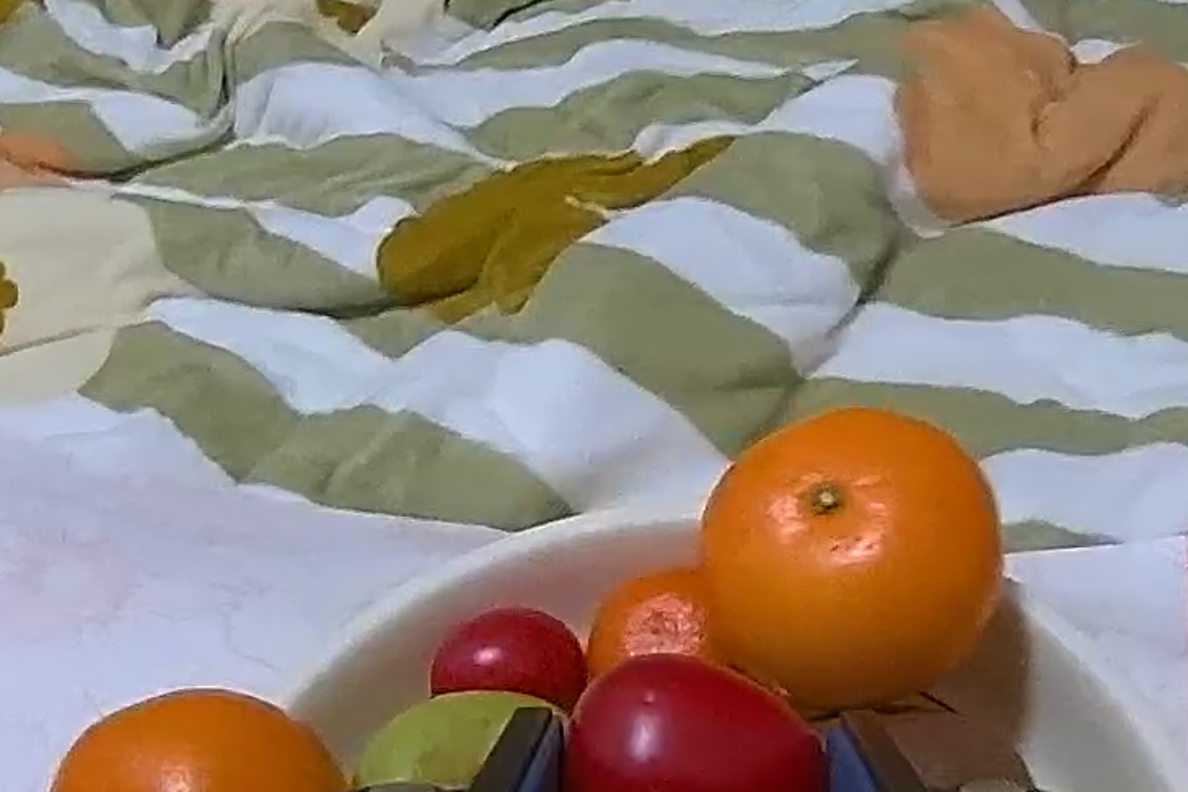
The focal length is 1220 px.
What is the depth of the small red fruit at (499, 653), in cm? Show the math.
Real size ~ 3.2 cm
Endpoints: (439, 646), (585, 663)
Apparent size = sqrt((585 - 439)**2 + (663 - 646)**2) = 147 px
Distance from the camera = focal length * real size / apparent size = 1220 * 3.2 / 147 = 26.6 cm
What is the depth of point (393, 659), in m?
0.257
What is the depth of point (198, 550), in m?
0.334
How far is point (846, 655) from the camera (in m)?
0.214
